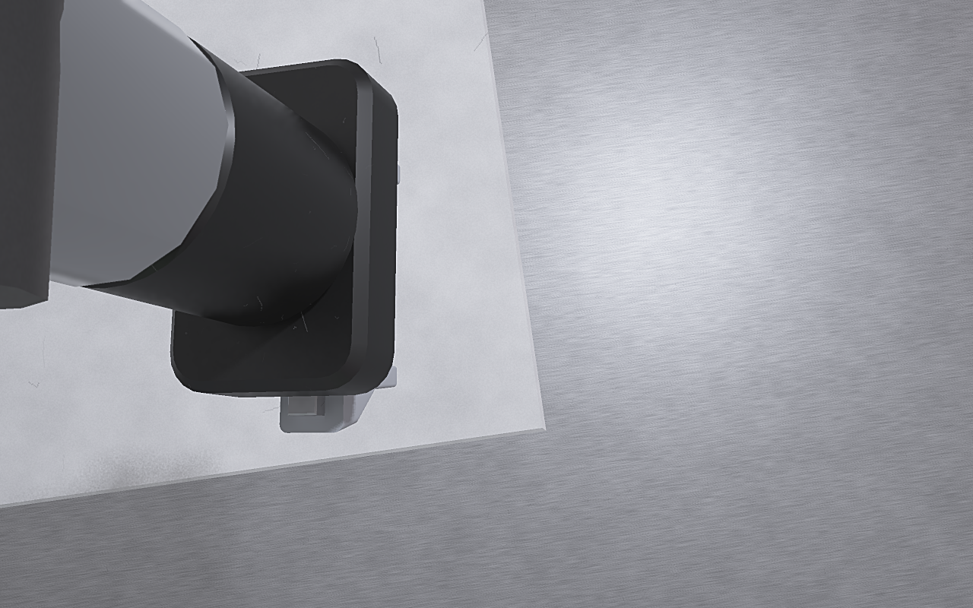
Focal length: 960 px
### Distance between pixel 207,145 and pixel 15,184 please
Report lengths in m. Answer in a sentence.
My estimate is 0.059 m.

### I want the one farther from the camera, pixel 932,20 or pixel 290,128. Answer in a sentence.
That's pixel 932,20.

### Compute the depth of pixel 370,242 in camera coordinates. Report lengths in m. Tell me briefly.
Looks like 0.251 m.

